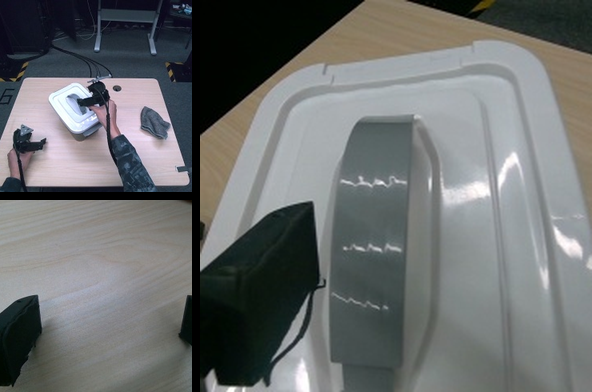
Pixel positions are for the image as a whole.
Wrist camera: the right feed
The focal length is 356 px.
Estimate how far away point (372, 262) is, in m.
0.117
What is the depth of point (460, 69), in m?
0.201
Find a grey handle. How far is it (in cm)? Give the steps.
Pixel: (377, 244)
Endpoints: (332, 253), (405, 256)
Span in the image = √((405 − 332)² + (256 − 253)²) = 73 px
Actual span ≈ 2.5 cm
Depth = focal length × actual span / span in the image = 356 × 2.5 / 73 = 12.2 cm
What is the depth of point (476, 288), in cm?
13.9
